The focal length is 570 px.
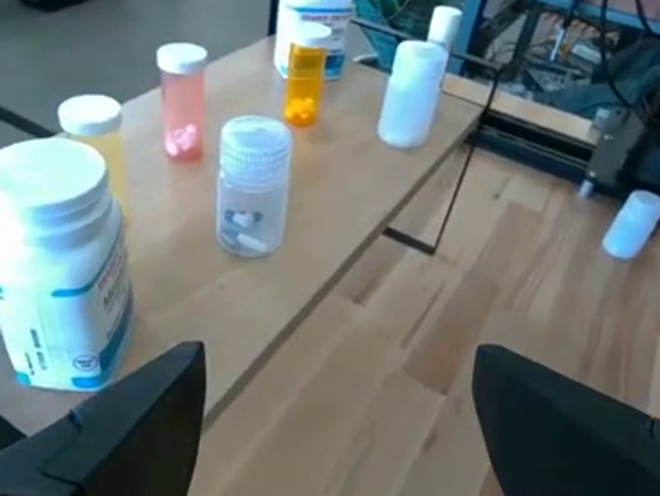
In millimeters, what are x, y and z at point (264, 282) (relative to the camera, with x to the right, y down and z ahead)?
(-32, 17, 272)

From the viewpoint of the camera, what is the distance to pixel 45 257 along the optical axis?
0.579 ft

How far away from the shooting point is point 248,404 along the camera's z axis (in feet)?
1.277

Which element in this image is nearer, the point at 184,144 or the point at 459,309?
the point at 184,144

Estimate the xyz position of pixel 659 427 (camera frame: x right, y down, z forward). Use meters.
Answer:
(0.042, 0.023, 0.074)

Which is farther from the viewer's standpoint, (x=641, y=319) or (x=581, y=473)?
(x=641, y=319)

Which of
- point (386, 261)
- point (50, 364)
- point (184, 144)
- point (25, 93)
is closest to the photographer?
point (50, 364)

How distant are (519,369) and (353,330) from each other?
1.205 feet

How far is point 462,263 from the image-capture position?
54.4 cm

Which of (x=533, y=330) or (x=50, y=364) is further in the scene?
(x=533, y=330)

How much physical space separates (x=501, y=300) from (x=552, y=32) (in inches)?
100.03

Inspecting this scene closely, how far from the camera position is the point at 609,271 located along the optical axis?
0.565 meters

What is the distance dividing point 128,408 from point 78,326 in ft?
0.426

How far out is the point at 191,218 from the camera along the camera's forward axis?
0.300m

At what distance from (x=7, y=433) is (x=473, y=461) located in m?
0.306

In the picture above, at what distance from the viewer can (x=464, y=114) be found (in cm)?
44.3

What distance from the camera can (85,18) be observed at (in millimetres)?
3067

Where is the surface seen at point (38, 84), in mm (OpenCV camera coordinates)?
(-1271, -712, 2445)

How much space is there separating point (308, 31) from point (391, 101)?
0.069 meters

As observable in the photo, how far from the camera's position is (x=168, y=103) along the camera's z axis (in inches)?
12.81

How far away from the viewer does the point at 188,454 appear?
0.090m

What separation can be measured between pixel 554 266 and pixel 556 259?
14 millimetres

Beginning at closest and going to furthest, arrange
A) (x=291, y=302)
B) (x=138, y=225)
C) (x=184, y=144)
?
(x=291, y=302) < (x=138, y=225) < (x=184, y=144)
